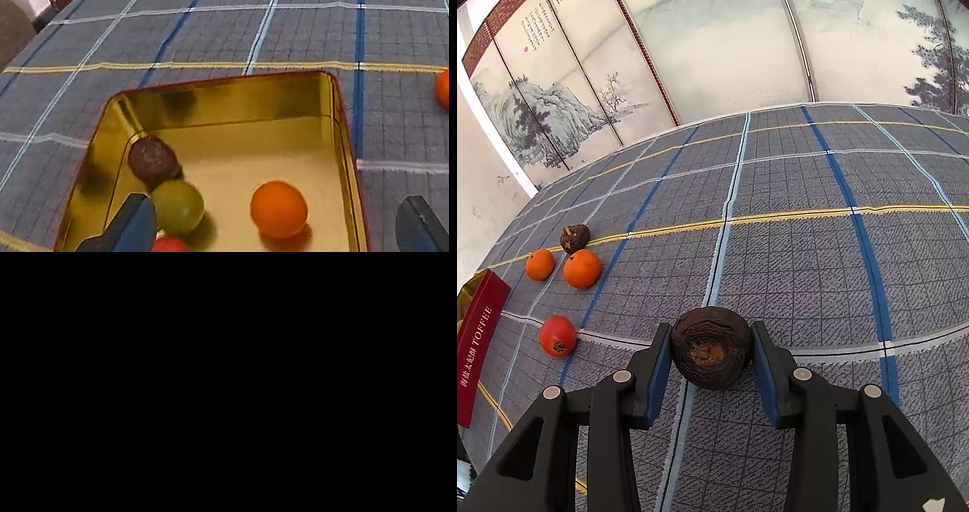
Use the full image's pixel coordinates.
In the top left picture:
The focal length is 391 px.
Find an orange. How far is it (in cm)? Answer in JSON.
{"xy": [279, 209], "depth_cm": 22.3}
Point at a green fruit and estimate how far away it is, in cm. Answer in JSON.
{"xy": [179, 207], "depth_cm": 23.0}
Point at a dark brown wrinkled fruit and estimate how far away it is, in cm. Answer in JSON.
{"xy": [152, 158], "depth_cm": 26.7}
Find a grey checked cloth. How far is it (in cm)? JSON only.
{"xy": [400, 9], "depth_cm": 41.4}
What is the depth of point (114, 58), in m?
0.413
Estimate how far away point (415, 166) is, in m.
0.264
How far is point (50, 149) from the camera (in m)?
0.319
